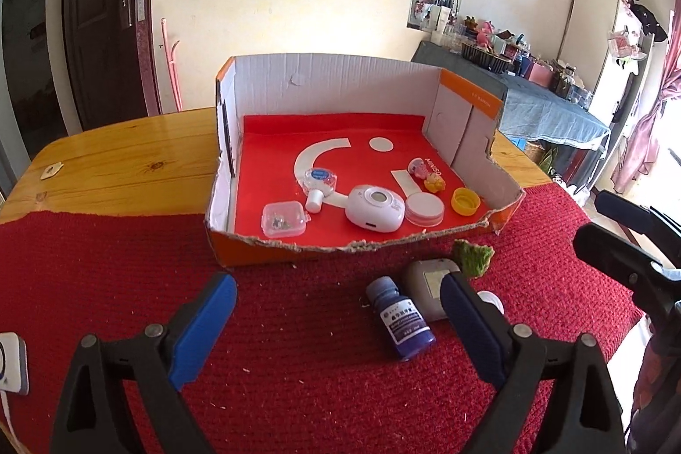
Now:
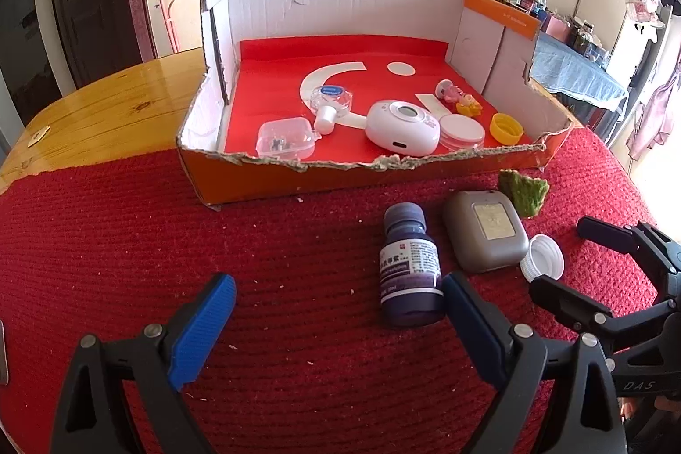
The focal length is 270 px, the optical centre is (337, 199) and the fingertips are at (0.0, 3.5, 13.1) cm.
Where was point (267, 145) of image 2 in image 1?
[269, 223]
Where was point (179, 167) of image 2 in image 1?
[201, 236]
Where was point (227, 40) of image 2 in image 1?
[233, 115]
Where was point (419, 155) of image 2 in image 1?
[383, 235]
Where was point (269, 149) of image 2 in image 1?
[271, 226]
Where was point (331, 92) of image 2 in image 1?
[319, 176]
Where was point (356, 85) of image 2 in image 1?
[341, 164]
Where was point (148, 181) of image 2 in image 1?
[171, 241]
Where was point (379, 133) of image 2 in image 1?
[355, 215]
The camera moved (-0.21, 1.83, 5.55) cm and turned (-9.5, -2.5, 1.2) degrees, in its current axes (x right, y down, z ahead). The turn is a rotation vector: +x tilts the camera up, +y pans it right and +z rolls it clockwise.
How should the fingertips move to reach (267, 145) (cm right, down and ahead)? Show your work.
In image 1: (269, 223)
Lens distortion: too large to triangulate
Depth by eye ~ 15.8 cm
Right of the camera ~ -4.3 cm
Down from the camera ~ -3.3 cm
Offset = (right, down, depth) - fingertips = (-4.3, -3.3, 15.8) - (0.0, 3.5, 13.1) = (-4.3, -6.8, 2.7) cm
Is that point where the fingertips would close? no
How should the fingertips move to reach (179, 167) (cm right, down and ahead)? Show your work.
In image 1: (201, 236)
Lens distortion: too large to triangulate
Depth by eye ~ 16.9 cm
Right of the camera ~ -11.4 cm
Down from the camera ~ -2.3 cm
Offset = (right, down, depth) - fingertips = (-11.4, -2.3, 16.9) - (0.0, 3.5, 13.1) = (-11.4, -5.8, 3.8) cm
Is that point where the fingertips would close? no
